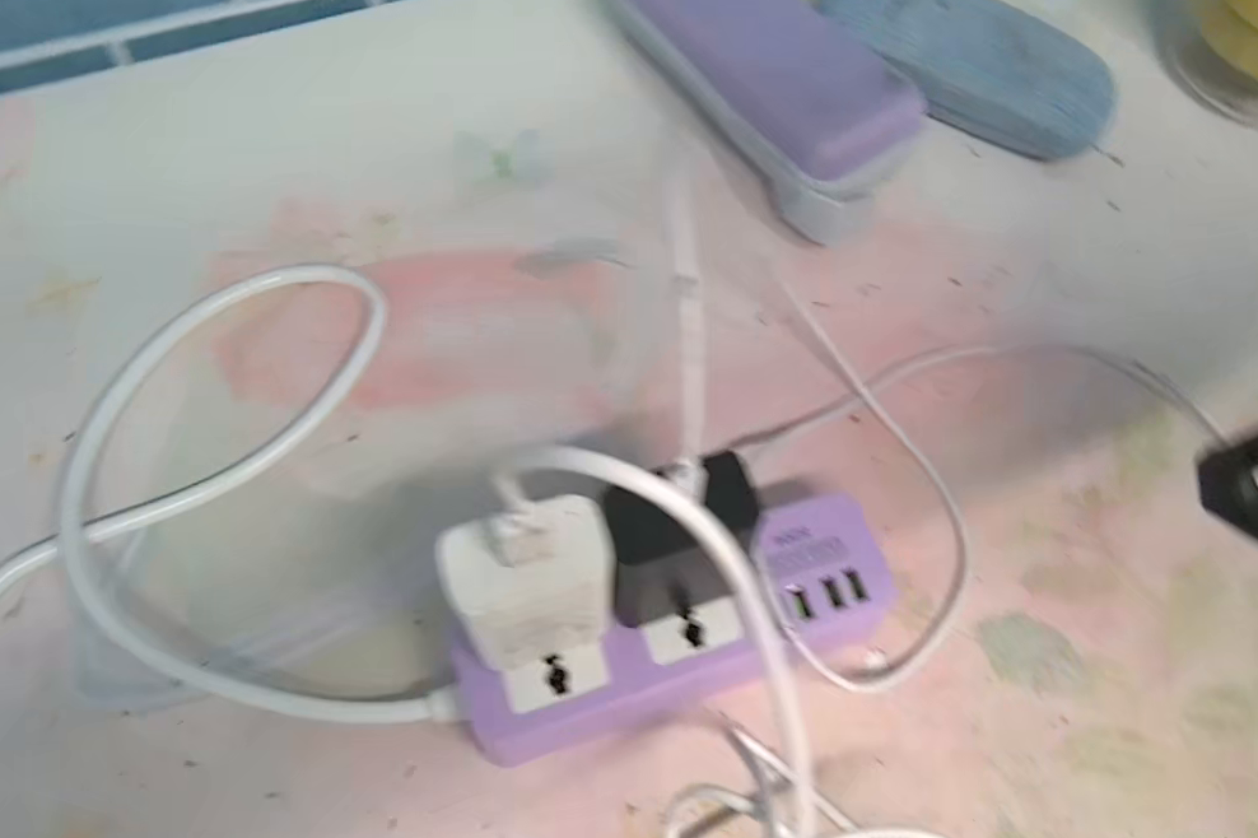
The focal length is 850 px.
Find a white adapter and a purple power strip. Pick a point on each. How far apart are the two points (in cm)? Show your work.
White adapter: pixel (525, 567), depth: about 24.6 cm
Purple power strip: pixel (814, 545), depth: about 32.0 cm
Difference in the image plane: about 9.0 cm
Depth difference = 32.0 - 24.6 = 7.4 cm
Straight-line distance = sqrt(difference in the image plane^2 + depth difference^2) = sqrt(9.0^2 + 7.4^2) = 11.7 cm
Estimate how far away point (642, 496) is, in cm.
26.3
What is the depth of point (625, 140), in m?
0.42
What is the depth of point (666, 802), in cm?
30.5
